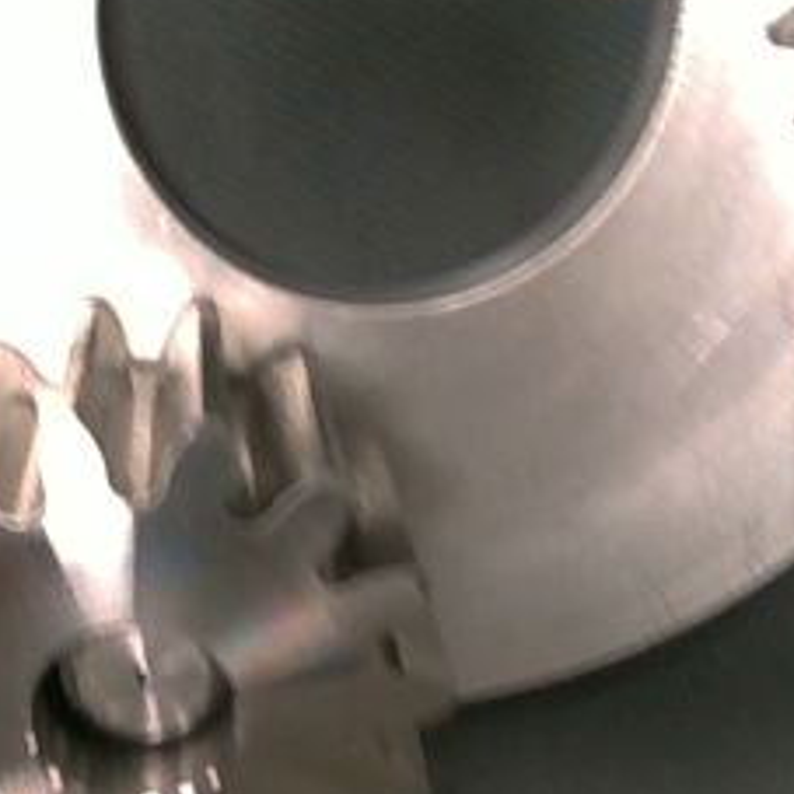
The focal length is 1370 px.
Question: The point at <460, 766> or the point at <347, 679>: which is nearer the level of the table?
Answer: The point at <460, 766>.

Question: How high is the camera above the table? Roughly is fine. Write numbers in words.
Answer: Thirteen centimetres.

